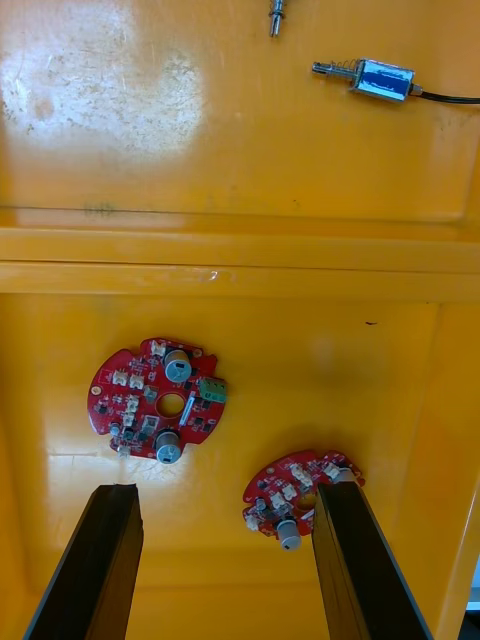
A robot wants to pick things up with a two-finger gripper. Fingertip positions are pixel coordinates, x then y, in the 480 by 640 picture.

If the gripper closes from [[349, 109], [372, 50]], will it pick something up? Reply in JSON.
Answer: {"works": true}

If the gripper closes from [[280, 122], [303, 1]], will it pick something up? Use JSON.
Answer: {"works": false, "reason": "misses"}

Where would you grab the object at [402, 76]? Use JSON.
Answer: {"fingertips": [[346, 115], [366, 43]]}

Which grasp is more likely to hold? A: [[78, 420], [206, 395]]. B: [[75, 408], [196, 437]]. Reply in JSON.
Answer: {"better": "B", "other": "finger_hits_object"}

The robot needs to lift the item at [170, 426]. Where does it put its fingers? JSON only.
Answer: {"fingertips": [[83, 422], [208, 450]]}

